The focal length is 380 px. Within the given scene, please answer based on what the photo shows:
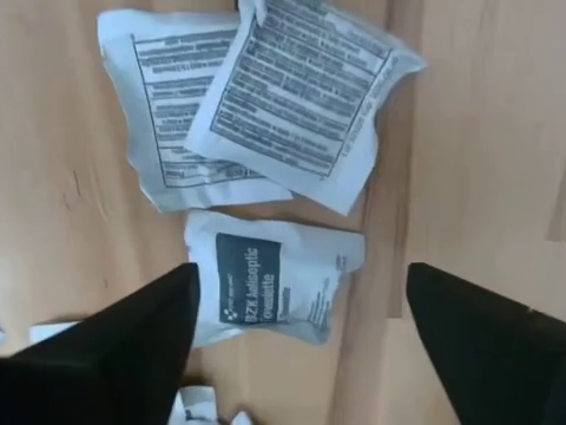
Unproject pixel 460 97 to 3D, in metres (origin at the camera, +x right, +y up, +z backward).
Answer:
(0.048, 0.031, -0.104)

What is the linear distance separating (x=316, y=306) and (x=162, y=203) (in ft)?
0.19

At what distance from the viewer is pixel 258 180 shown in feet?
0.36

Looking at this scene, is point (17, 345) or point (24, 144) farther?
point (17, 345)

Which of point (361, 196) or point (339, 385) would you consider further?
point (339, 385)

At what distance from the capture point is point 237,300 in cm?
12.8

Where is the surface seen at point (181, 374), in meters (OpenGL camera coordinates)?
(-0.025, -0.039, -0.091)

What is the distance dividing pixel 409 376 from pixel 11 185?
0.512 ft

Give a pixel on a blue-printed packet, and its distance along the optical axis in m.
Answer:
(274, 283), 0.124 m

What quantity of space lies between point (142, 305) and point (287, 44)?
6.7cm

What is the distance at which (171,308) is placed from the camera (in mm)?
82

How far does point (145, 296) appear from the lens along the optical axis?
8.0 cm

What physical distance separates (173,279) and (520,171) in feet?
0.33

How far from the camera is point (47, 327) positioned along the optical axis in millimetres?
140

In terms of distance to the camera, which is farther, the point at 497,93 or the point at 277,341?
the point at 277,341

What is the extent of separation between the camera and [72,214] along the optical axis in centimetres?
12.6

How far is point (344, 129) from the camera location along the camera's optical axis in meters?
0.10

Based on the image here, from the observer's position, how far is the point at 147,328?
71 millimetres
